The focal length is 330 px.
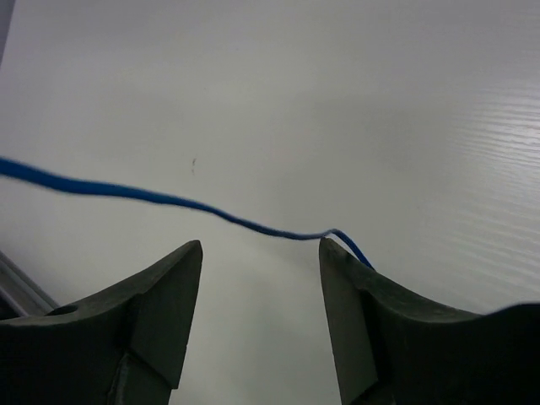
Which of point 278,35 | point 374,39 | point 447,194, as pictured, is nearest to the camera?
point 447,194

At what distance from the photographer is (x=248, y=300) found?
0.229 m

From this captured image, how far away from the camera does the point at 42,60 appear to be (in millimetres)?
417

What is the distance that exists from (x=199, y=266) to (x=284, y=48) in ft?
0.547

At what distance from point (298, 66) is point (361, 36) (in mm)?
44

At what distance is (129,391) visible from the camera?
0.246 ft

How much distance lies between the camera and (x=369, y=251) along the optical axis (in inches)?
7.49

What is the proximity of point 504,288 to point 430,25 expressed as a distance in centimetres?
14.4

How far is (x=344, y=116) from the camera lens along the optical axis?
0.205 metres

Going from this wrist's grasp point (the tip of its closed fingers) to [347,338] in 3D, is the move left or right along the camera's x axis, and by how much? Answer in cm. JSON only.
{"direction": "right", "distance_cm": 2.7}

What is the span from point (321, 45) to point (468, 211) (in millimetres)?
136

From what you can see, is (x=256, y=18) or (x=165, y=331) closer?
(x=165, y=331)

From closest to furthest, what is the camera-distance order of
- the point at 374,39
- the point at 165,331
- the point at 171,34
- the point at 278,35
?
the point at 165,331 → the point at 374,39 → the point at 278,35 → the point at 171,34

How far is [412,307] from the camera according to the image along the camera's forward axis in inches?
2.94

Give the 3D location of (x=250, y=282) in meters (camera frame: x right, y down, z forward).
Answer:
(-0.015, 0.053, 0.230)

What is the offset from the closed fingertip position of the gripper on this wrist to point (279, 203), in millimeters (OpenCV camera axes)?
(11, -20, 74)

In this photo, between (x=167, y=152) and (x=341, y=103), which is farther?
(x=167, y=152)

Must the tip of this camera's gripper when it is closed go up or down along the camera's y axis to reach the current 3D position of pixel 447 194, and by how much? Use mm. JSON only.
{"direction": "up", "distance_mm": 25}

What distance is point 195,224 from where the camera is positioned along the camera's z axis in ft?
0.855

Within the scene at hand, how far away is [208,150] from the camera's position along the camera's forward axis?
0.852 ft

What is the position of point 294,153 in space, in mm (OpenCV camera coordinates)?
(15, -34, 221)

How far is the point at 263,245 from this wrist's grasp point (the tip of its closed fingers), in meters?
0.078

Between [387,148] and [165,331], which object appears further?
[387,148]

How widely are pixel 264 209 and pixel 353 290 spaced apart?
144mm

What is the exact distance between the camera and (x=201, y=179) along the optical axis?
0.261m

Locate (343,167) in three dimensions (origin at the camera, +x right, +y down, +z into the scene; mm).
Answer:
(44, -23, 203)

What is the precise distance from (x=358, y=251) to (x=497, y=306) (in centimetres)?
7.1
